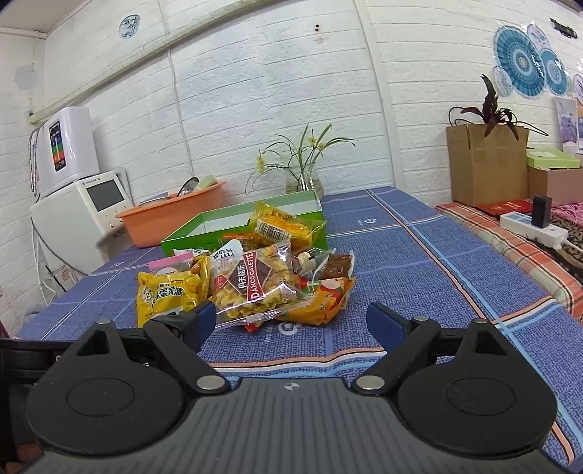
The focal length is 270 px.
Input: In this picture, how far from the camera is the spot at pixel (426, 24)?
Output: 25in
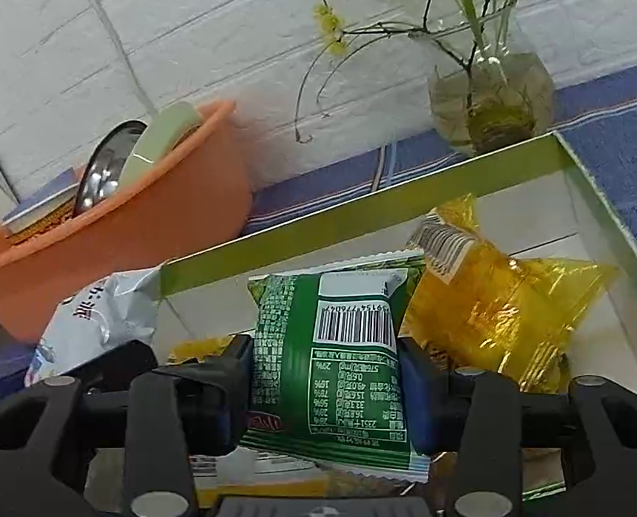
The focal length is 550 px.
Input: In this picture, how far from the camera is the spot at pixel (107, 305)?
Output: 8in
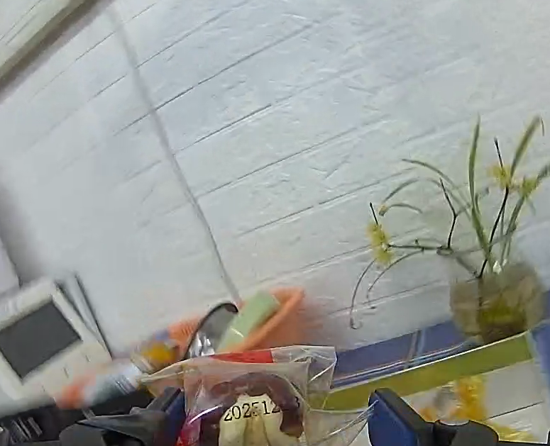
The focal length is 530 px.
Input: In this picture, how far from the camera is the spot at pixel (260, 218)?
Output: 30in
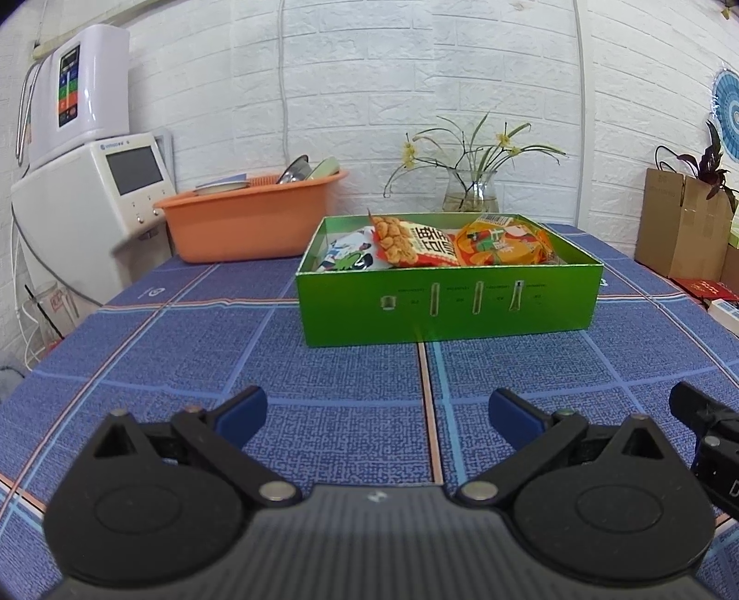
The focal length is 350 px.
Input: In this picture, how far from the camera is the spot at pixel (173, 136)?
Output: 25in
